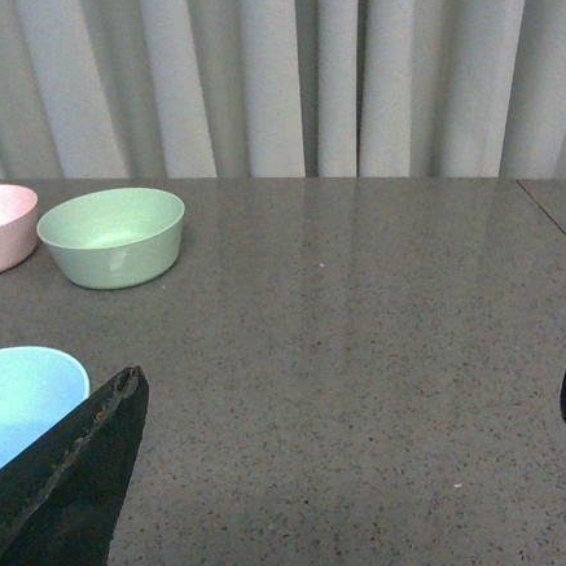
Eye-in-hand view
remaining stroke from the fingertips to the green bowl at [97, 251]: 25.9 cm
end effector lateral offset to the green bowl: Left by 15.8 cm
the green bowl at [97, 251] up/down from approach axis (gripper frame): Down by 11.6 cm
